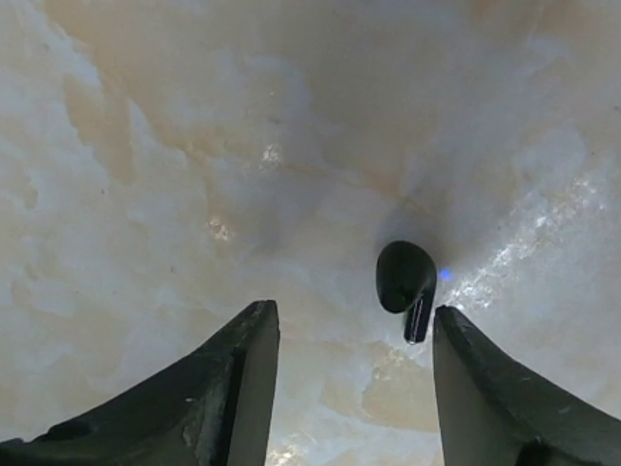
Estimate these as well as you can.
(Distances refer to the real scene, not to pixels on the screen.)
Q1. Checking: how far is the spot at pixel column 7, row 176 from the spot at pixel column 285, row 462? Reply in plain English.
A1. The real-world distance between the spot at pixel column 7, row 176 and the spot at pixel column 285, row 462 is approximately 11.9 centimetres.

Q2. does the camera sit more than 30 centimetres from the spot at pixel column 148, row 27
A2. no

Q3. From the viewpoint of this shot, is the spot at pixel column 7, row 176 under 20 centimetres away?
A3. yes

